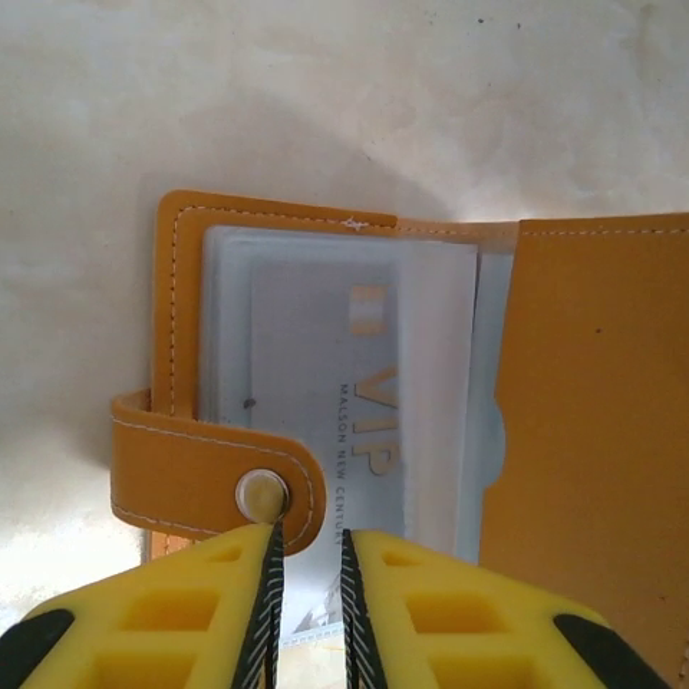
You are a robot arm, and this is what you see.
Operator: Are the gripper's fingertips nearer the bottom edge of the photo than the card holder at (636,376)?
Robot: Yes.
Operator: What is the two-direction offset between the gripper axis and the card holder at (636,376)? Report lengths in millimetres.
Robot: It's 61 mm right and 21 mm up in the gripper's frame.
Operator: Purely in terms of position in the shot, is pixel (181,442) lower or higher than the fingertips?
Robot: Pixel (181,442) is higher in the shot.
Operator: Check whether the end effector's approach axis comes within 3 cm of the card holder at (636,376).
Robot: no
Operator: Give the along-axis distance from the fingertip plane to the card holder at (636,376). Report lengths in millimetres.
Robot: It's 24 mm.
